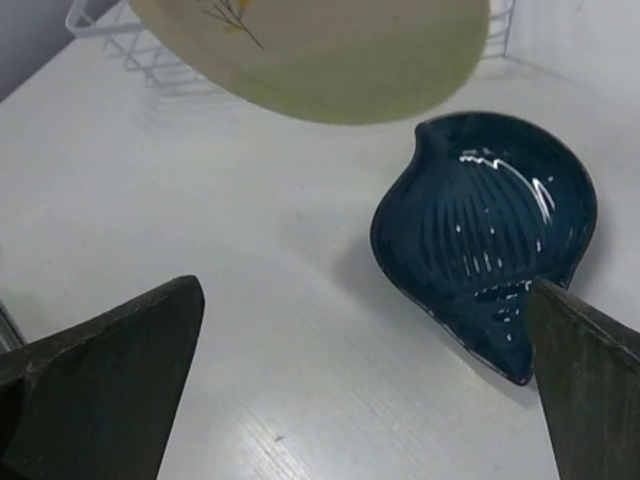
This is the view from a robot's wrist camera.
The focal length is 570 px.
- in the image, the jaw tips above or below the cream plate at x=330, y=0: Below.
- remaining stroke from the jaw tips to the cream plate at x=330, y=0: 0.185 metres.
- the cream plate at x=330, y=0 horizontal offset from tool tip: Left: 0.022 metres.
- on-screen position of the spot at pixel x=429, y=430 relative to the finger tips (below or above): Below.
